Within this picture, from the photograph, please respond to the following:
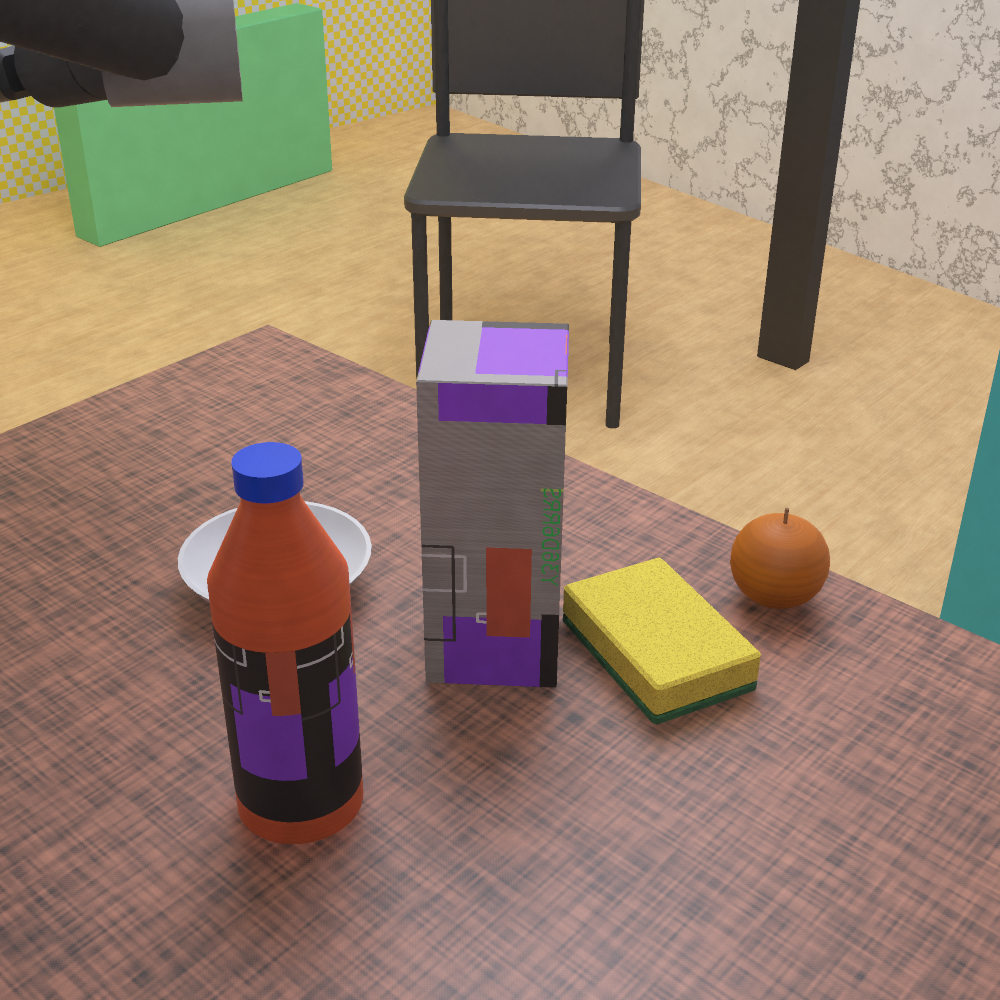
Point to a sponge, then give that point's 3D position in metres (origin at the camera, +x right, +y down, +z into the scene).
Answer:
[660, 640], at (0.090, 0.079, 0.759)

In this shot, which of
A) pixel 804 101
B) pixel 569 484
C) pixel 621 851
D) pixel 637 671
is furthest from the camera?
pixel 804 101

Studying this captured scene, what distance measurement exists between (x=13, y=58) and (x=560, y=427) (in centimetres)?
51.8

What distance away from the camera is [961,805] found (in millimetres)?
690

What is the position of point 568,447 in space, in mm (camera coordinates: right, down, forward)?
(134, -102, 2642)

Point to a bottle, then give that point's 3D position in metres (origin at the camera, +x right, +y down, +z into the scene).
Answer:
(285, 656), at (-0.095, 0.070, 0.603)

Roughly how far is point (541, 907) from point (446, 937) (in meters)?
0.05

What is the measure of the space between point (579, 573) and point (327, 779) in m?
0.26

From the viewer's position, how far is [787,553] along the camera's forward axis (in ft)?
2.61

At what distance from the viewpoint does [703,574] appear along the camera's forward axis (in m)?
0.86

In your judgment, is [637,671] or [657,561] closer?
[637,671]

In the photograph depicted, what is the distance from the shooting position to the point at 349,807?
2.207 ft

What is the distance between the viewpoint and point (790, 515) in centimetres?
82.1

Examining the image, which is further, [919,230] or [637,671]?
[919,230]

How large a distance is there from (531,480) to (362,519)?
9.68 inches

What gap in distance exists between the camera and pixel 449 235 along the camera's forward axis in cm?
292.7

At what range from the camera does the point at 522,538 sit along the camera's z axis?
71.2 cm

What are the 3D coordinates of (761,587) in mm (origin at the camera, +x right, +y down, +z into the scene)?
(155, 52, 805)

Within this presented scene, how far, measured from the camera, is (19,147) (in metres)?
3.74
